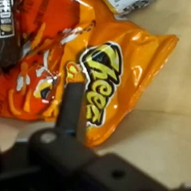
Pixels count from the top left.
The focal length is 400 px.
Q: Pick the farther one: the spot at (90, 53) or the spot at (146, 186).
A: The spot at (90, 53)
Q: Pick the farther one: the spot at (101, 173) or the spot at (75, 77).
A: The spot at (75, 77)
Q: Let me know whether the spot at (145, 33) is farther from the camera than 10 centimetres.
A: Yes
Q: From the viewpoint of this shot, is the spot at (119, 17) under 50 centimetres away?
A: Yes
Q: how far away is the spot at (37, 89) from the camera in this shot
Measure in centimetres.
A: 27.5 centimetres
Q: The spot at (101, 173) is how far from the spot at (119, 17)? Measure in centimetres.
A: 20.0 centimetres
